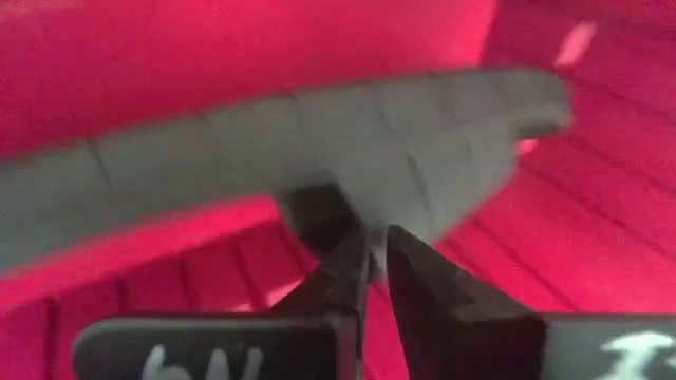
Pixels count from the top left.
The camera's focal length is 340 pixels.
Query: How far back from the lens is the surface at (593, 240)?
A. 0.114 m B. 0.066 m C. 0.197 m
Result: C
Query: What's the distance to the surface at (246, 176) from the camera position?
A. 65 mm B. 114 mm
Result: B
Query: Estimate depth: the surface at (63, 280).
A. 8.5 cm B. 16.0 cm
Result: B
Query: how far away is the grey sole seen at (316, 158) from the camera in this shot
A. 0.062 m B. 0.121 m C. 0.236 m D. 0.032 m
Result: B
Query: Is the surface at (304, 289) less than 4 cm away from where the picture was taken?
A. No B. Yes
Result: A
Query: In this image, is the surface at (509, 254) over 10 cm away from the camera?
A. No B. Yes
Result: B
